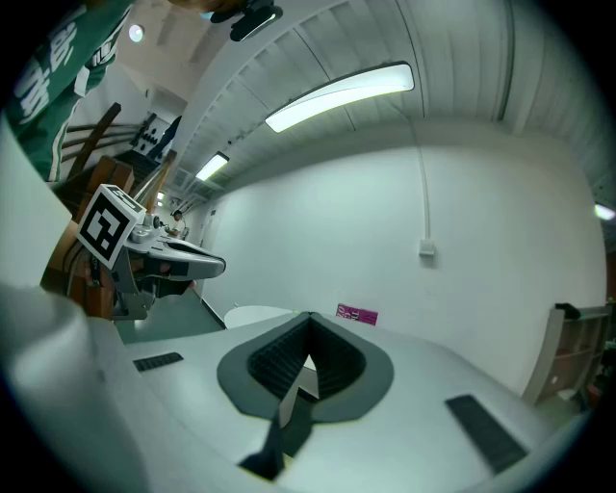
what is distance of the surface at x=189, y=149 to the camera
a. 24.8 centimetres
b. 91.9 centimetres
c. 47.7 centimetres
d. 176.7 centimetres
d. 176.7 centimetres
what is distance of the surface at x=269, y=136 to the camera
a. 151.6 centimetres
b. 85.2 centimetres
a. 151.6 centimetres
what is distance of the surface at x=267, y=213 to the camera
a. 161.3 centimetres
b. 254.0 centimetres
a. 161.3 centimetres
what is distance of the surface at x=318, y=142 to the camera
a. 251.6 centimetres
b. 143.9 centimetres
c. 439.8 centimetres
b. 143.9 centimetres
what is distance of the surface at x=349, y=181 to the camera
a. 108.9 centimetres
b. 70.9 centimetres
a. 108.9 centimetres
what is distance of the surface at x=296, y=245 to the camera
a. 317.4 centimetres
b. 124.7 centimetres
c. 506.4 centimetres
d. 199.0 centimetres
b. 124.7 centimetres
